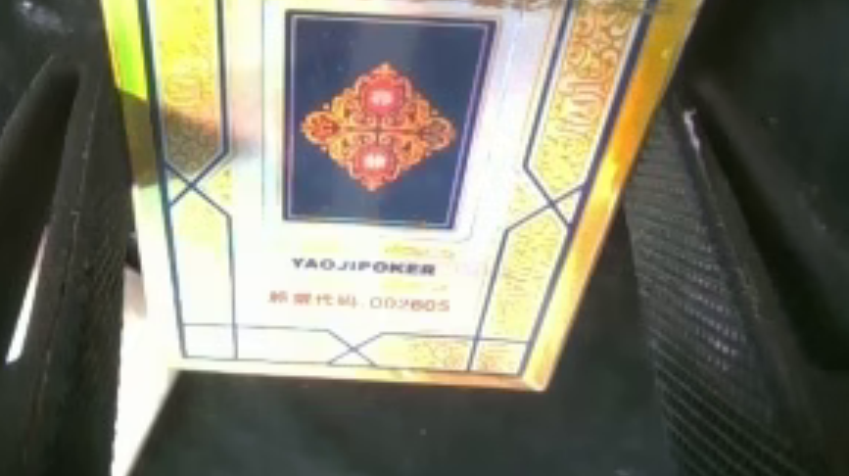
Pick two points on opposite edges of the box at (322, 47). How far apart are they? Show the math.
Real size: about 6.7 cm
Endpoints: (106, 36), (672, 65)
Size in the image = sqrt((672 - 106)^2 + (65 - 36)^2) = 567 px
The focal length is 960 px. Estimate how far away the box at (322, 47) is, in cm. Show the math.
Distance from the camera = focal length * real size / size in the image = 960 * 6.7 / 567 = 11.3 cm
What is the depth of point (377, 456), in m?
0.217
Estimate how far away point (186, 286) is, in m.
0.145
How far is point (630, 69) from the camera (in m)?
0.111
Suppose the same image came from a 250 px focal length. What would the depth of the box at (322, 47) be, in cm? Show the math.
Distance from the camera = focal length * real size / size in the image = 250 * 6.7 / 567 = 3.0 cm
